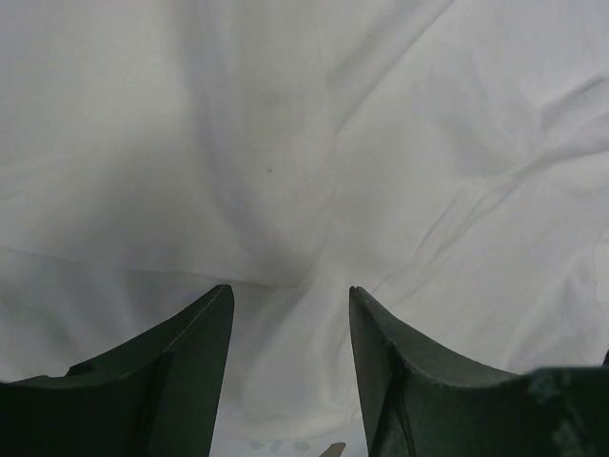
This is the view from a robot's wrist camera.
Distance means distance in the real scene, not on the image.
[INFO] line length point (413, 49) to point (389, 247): 8.8 centimeters
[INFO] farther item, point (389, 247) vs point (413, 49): point (389, 247)
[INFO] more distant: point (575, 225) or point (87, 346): point (575, 225)
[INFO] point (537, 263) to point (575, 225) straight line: 3.3 centimeters
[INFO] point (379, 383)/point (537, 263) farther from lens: point (537, 263)
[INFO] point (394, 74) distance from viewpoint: 15.2 centimeters
